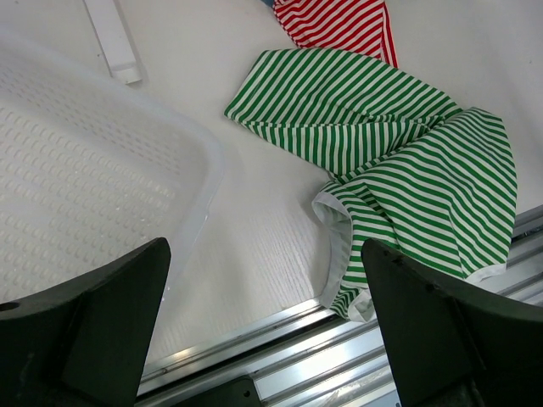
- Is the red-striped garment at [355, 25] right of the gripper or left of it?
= right
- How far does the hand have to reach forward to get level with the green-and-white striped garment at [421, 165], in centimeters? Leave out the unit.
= 17
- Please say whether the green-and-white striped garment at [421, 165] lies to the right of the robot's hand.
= yes
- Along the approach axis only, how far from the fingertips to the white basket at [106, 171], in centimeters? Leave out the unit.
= 17
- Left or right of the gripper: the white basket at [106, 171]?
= left
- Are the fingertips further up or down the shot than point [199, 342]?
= up
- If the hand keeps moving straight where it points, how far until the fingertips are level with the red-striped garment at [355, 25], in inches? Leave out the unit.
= 13
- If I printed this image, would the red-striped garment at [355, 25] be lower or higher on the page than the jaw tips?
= higher
